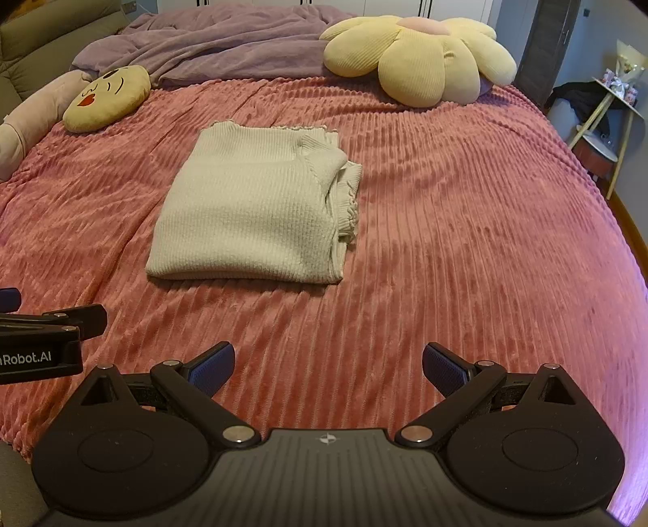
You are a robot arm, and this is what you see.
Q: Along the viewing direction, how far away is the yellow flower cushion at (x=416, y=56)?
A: 19.7 in
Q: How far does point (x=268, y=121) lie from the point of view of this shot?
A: 18.9 in
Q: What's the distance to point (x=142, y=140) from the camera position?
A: 18.0 in
